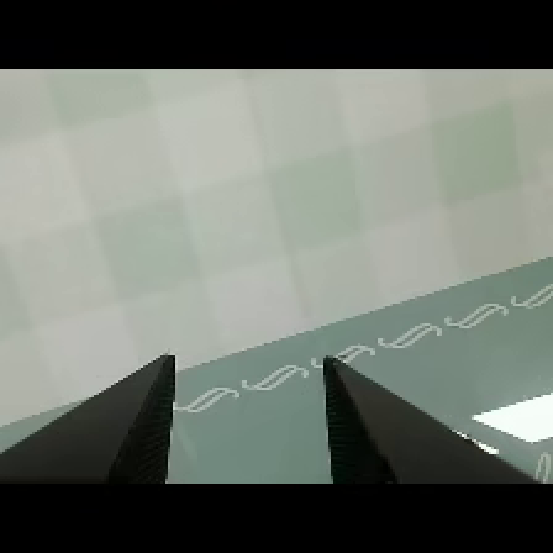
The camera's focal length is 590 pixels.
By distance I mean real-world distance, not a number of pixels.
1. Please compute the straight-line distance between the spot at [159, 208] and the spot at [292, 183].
~6.0 centimeters
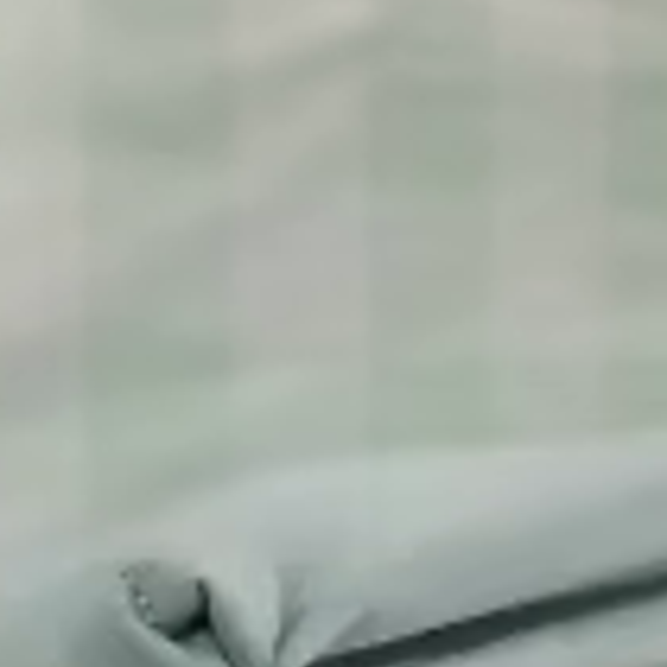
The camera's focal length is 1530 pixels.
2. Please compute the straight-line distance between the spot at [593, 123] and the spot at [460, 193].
~4.8 centimeters
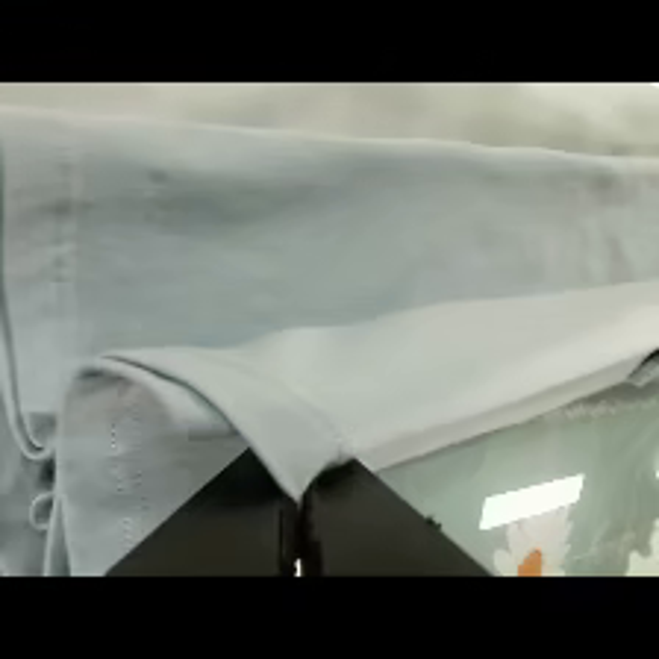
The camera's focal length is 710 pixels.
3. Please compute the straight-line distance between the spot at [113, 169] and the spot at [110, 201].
~1.0 centimeters
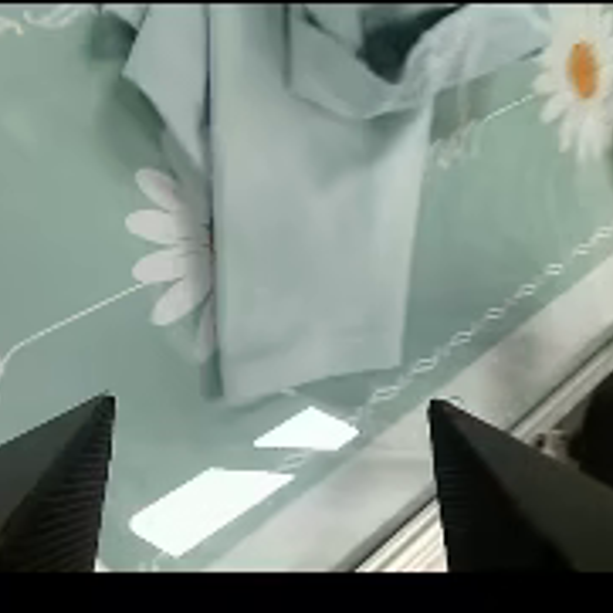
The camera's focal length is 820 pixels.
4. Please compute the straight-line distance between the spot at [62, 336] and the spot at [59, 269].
~2.7 centimeters
